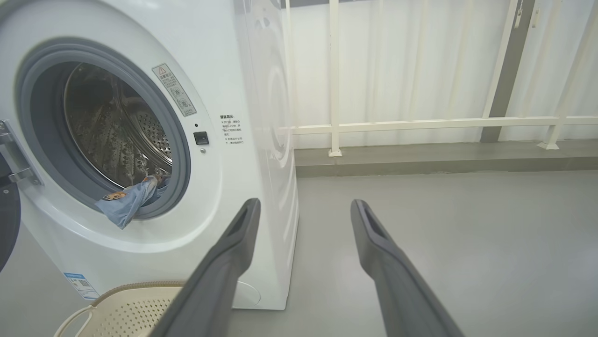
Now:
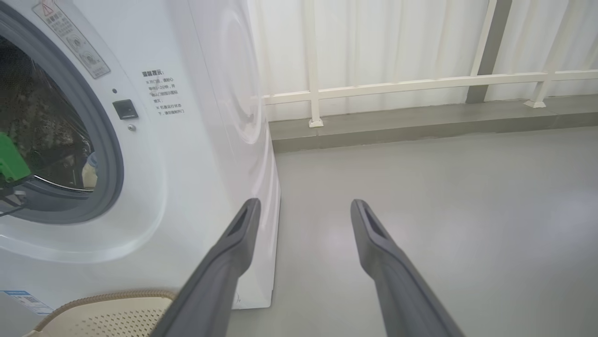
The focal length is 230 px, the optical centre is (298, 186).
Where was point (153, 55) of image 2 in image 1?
[229, 105]
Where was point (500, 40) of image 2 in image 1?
[511, 87]
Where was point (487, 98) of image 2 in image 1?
[501, 138]
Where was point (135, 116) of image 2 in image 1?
[207, 143]
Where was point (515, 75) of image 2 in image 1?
[527, 118]
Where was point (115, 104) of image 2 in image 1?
[194, 133]
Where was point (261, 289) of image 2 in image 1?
[279, 290]
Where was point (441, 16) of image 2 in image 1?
[454, 65]
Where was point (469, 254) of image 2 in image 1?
[472, 282]
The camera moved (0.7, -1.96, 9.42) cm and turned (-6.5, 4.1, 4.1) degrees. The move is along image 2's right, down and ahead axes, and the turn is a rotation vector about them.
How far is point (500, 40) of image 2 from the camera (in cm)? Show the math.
Match in image 1: (511, 87)
Lens distortion: too large to triangulate
Estimated depth ≈ 100.6 cm
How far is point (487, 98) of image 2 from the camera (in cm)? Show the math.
Match in image 1: (501, 138)
Lens distortion: too large to triangulate
Estimated depth ≈ 122.4 cm
